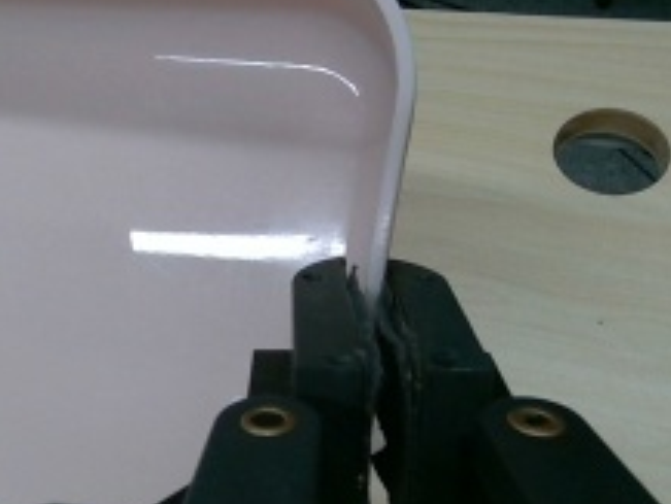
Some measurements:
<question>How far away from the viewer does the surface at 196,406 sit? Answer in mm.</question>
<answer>about 161 millimeters</answer>
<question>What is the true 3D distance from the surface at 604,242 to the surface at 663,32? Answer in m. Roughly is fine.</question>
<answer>about 0.13 meters</answer>
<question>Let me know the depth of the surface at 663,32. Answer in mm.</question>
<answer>about 341 millimeters</answer>
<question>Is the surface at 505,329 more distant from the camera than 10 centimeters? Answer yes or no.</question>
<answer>yes</answer>
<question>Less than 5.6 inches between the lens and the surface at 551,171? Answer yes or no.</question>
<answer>no</answer>
